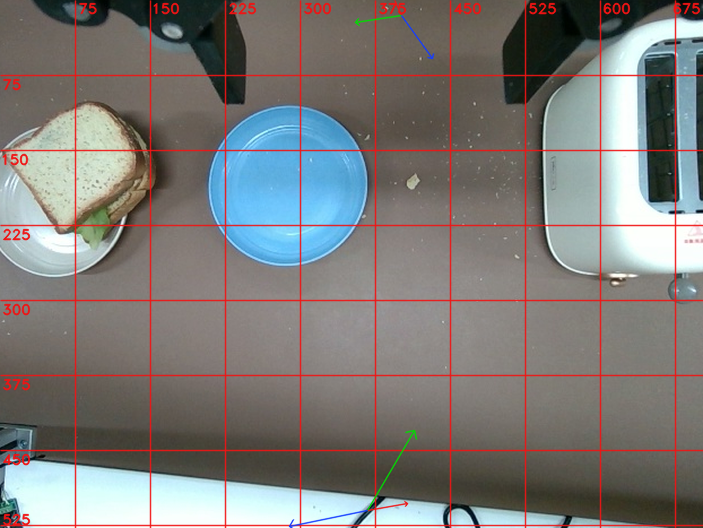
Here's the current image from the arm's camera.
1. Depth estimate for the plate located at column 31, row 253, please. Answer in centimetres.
That's 56.5 cm.
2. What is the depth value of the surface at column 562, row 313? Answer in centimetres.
About 53.7 cm.
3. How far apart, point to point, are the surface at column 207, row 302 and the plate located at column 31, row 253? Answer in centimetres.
Just about 24.3 cm.
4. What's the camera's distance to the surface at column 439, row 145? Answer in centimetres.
Looks like 54.7 cm.
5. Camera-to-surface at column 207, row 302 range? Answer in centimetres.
56.5 cm from the camera.
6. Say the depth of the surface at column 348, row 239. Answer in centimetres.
I'd say 55.4 cm.
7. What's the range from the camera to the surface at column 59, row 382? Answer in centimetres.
Roughly 57.6 cm.
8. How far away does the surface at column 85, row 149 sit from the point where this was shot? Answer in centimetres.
Its depth is about 49.2 cm.
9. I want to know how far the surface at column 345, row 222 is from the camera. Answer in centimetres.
It's roughly 54.1 cm from the lens.
